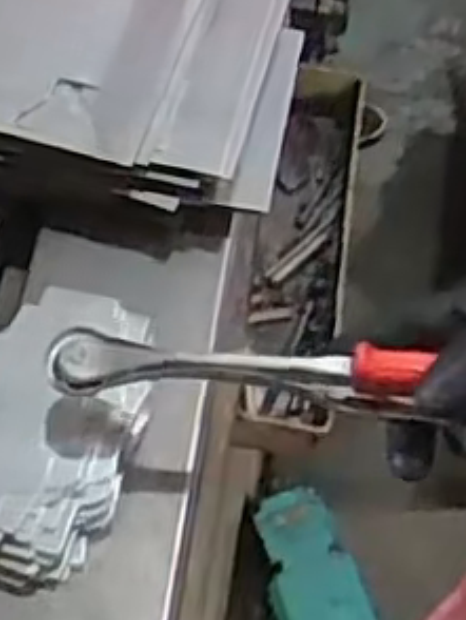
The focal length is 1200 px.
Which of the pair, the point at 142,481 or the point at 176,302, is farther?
the point at 176,302

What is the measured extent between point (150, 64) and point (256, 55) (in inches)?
2.29

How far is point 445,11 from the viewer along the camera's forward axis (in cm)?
202.2

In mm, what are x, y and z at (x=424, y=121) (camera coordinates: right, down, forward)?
(311, -305, 1915)

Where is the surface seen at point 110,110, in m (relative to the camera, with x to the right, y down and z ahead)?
(-0.063, -0.102, 0.609)

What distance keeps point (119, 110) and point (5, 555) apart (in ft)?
0.729

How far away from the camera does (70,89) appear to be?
2.016 feet

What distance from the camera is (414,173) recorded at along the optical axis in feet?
6.314

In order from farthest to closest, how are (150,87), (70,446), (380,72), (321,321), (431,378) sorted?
1. (380,72)
2. (321,321)
3. (150,87)
4. (70,446)
5. (431,378)

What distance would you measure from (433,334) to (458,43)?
5.076 ft

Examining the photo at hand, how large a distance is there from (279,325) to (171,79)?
0.336 meters

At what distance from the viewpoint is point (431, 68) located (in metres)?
1.897

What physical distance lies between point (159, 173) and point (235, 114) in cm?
5.3

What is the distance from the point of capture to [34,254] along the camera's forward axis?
2.121 feet

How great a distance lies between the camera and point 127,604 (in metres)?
0.556

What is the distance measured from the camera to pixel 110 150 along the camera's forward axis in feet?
1.964

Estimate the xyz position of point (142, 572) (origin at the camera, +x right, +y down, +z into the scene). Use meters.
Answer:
(-0.041, 0.118, 0.563)

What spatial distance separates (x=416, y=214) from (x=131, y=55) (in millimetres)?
1347

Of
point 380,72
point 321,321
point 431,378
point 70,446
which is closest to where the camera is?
point 431,378

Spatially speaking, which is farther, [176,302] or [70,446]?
[176,302]

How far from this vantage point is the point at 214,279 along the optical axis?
2.183ft

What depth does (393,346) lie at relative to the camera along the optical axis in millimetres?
488
